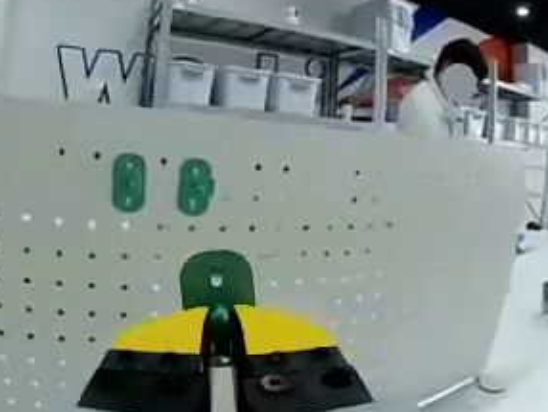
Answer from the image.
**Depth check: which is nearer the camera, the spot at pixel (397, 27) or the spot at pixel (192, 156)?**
the spot at pixel (192, 156)

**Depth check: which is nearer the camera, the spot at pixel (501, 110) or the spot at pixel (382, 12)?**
the spot at pixel (382, 12)

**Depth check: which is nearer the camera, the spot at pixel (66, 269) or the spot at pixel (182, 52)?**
the spot at pixel (66, 269)

